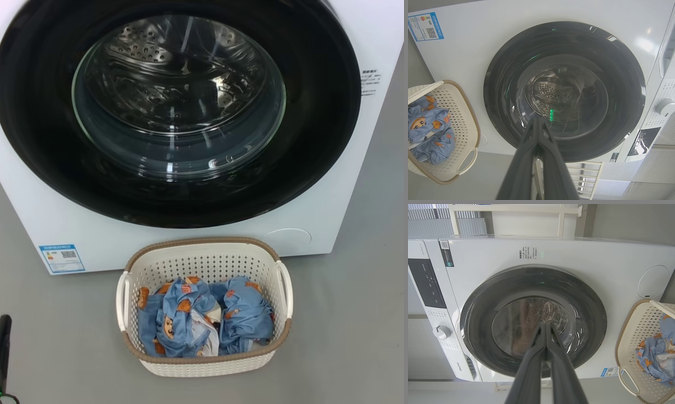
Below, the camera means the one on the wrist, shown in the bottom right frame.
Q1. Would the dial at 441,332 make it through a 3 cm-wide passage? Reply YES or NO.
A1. NO

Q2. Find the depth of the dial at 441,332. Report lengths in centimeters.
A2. 45.4 cm

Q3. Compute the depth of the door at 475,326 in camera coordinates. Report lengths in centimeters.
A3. 40.9 cm

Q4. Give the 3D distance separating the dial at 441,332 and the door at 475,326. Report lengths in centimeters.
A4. 14.9 cm

